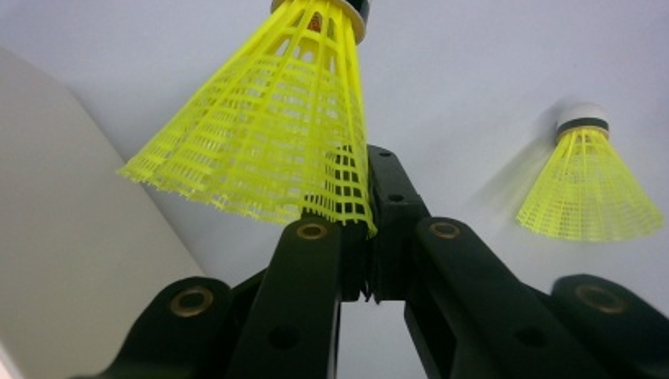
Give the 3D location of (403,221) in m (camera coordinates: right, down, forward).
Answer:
(0.016, 0.008, 0.085)

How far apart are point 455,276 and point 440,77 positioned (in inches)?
7.79

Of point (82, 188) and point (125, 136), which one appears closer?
point (82, 188)

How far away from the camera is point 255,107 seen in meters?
0.088

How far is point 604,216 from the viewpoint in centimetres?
20.7

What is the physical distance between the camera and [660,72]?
24.0 centimetres

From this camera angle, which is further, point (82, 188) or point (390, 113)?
point (390, 113)

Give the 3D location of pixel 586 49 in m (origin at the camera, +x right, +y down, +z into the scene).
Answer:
(0.170, -0.095, 0.239)

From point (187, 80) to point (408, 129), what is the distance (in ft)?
0.478

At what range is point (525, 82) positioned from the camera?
23.6 cm

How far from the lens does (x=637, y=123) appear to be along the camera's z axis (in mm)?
236

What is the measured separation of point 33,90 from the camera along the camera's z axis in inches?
6.88

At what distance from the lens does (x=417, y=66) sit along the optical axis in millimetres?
234

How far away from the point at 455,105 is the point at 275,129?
178mm

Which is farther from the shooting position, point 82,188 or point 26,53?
point 26,53

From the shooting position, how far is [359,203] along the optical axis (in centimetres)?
9.2

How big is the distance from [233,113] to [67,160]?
0.123m
